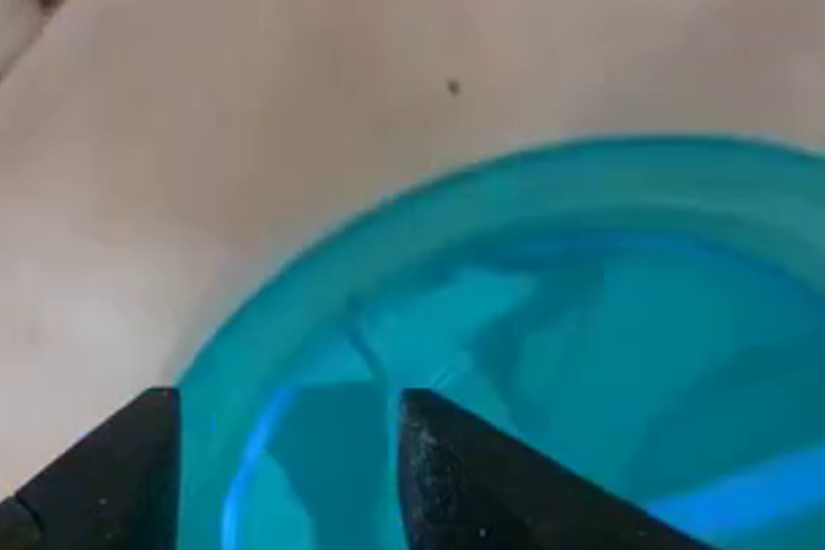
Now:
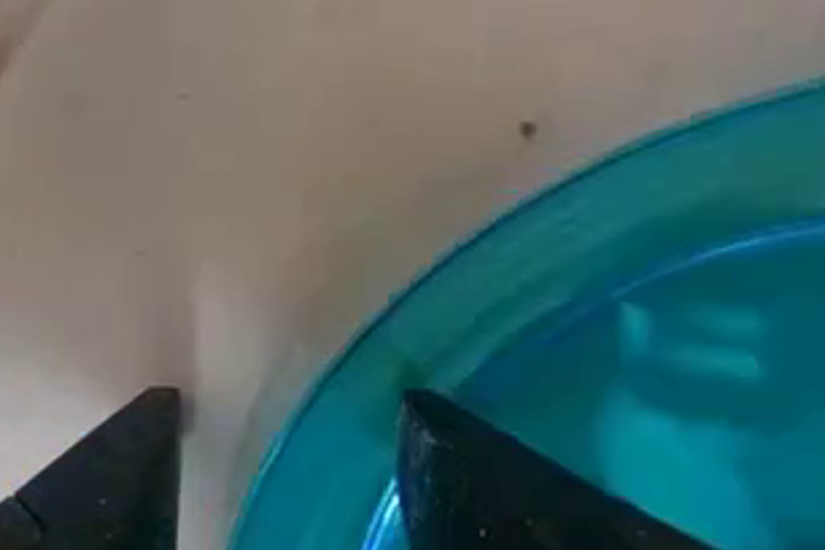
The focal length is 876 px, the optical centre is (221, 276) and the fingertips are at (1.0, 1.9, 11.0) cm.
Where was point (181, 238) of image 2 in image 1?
[182, 144]
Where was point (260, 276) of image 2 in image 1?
[231, 186]
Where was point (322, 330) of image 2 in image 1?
[267, 243]
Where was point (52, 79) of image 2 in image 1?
[110, 6]
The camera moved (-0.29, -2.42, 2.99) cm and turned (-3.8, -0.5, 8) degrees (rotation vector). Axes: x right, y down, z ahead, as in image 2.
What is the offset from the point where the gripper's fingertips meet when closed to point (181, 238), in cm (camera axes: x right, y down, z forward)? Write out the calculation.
Match in image 1: (182, 144)
Lens distortion: small
Without the rotation = (182, 144) rotated by (3.8, 0.5, -8) degrees = (167, 90)
Parallax in y = 90 - 238 = -148 px
Pixels from centre = 90 - 276 = -186 px
Depth = (focal length * move down - pixels from centre * move ahead) / parallax = (876 * (-2.42) - (-186) * 2.99) / (-148) = (-2119.92 - (-556.14)) / (-148) = -1563.78 / (-148) = 10.6 cm
Right of the camera = (x - centre x) * depth / focal length = (181 - 221) * 10.6 / 876 = -0.5 cm
Down from the camera = (y - centre y) * depth / focal length = (238 - 276) * 10.6 / 876 = -0.5 cm
From the fingertips = (right, down, depth) - fingertips = (-0.5, -0.5, 10.6) - (1.0, 1.9, 11.0) = (-1.5, -2.4, -0.4) cm
Is that point where the fingertips would close? no
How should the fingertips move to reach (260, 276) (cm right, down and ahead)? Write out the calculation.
Match in image 1: (231, 186)
Lens distortion: small
Without the rotation = (231, 186) rotated by (3.8, 0.5, -8) degrees = (222, 126)
Parallax in y = 126 - 276 = -150 px
Pixels from centre = 126 - 276 = -150 px
Depth = (focal length * move down - pixels from centre * move ahead) / parallax = (876 * (-2.42) - (-150) * 2.99) / (-150) = (-2119.92 - (-448.5)) / (-150) = -1671.42 / (-150) = 11.1 cm
Right of the camera = (x - centre x) * depth / focal length = (260 - 221) * 11.1 / 876 = 0.5 cm
Down from the camera = (y - centre y) * depth / focal length = (276 - 276) * 11.1 / 876 = 0.0 cm
From the fingertips = (right, down, depth) - fingertips = (0.5, 0.0, 11.1) - (1.0, 1.9, 11.0) = (-0.5, -1.9, 0.1) cm
Is that point where the fingertips would close? maybe
